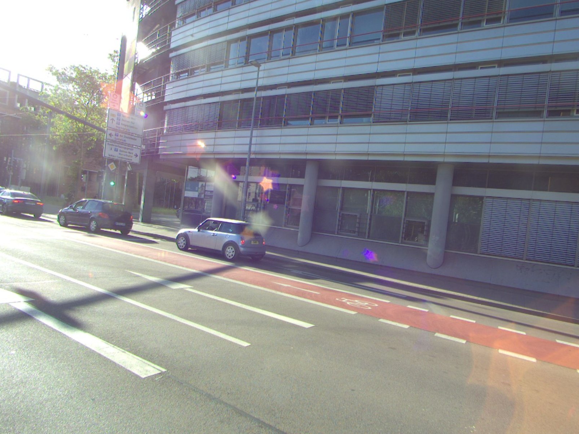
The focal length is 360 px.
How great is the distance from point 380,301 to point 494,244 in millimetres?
7277

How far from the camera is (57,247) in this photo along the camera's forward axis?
34.5 feet

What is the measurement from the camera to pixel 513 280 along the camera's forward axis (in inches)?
481

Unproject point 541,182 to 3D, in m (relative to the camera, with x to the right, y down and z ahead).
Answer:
(9.15, -1.19, 12.65)

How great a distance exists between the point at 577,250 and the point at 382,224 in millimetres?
6917

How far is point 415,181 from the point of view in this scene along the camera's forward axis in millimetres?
14928

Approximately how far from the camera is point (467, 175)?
45.7 ft

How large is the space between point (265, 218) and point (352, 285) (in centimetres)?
920

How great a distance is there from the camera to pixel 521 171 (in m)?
13.0

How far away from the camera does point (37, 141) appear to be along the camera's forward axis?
4878 centimetres

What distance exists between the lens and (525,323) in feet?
26.8

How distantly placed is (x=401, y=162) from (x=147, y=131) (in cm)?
2066

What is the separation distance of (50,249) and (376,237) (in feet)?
39.0

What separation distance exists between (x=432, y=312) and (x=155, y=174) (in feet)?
79.5

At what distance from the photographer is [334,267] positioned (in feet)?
44.6

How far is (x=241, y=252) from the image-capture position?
1230 cm

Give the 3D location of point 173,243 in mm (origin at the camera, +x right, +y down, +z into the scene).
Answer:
(-5204, 1180, 16263)

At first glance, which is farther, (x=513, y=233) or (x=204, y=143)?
(x=204, y=143)

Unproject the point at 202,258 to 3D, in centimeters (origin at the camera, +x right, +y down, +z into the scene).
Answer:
(-301, 139, 1254)

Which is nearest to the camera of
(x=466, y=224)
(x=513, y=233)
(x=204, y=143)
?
(x=513, y=233)

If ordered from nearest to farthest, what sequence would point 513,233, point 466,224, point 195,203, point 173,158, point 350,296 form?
1. point 350,296
2. point 513,233
3. point 466,224
4. point 173,158
5. point 195,203

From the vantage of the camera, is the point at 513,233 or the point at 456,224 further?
the point at 456,224

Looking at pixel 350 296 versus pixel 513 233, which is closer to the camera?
pixel 350 296
